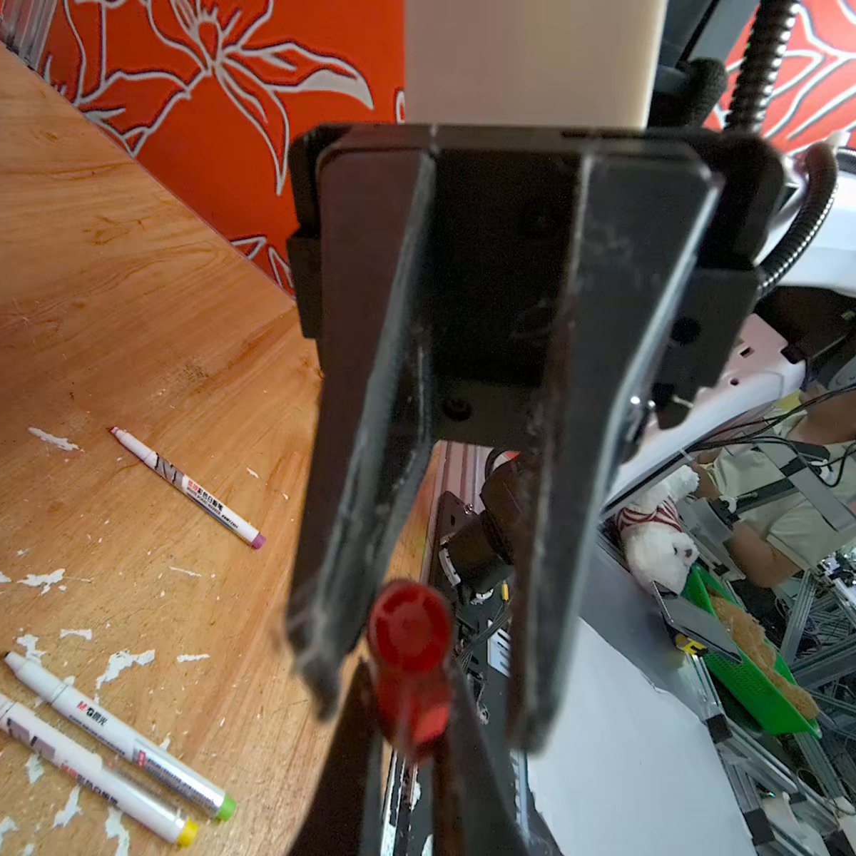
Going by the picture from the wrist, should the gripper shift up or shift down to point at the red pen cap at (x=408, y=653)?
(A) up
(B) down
(A)
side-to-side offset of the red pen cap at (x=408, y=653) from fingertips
Right 0.2 centimeters.
